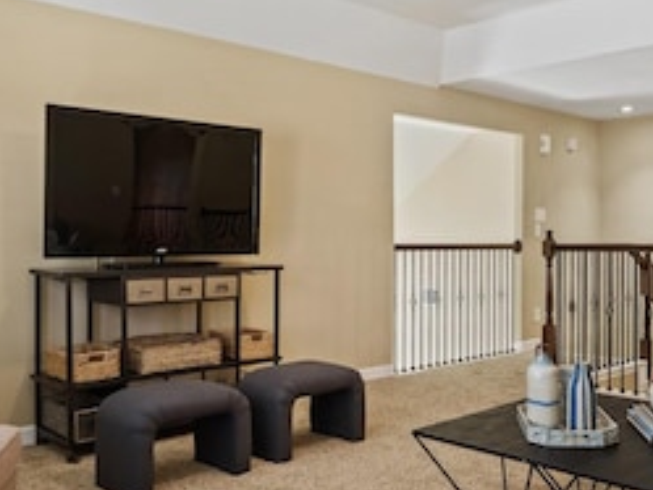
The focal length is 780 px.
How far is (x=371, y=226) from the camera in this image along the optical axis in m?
5.85

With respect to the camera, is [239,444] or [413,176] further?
[413,176]

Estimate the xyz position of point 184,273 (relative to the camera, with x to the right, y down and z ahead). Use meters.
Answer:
(-0.74, 0.16, 4.28)

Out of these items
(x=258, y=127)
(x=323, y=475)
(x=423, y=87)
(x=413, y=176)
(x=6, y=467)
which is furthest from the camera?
(x=413, y=176)

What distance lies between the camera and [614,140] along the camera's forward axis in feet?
26.2

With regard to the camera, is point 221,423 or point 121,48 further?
point 121,48

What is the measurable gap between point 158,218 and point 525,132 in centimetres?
395

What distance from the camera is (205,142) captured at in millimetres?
4613

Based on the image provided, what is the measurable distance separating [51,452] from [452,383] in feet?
9.08

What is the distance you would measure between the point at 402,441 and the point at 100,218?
6.43 feet

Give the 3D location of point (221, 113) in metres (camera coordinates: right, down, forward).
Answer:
(-0.64, -0.82, 5.00)

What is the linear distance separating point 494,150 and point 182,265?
4.14 m

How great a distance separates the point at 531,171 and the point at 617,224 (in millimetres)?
1463

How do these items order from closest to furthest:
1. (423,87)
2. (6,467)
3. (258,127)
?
(6,467), (258,127), (423,87)

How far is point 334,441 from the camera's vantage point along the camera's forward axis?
409cm

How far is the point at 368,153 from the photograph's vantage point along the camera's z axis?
581 centimetres

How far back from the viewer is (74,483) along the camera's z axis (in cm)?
353

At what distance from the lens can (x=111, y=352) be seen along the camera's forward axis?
4.07 metres

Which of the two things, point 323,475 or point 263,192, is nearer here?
point 323,475

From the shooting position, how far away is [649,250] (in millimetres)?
5193

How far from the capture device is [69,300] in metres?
3.82

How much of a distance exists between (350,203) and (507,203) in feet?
7.17

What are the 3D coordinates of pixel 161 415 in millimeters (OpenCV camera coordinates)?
(-677, 713, 3318)
